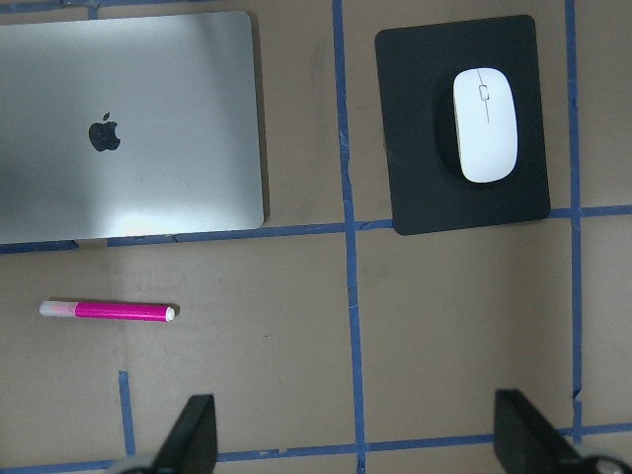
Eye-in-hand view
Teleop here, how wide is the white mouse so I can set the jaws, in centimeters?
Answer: roughly 5.9 cm
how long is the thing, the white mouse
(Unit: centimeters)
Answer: roughly 10.9 cm
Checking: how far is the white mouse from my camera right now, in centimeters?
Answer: roughly 43.8 cm
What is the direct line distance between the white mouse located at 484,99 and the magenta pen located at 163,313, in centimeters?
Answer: roughly 37.8 cm
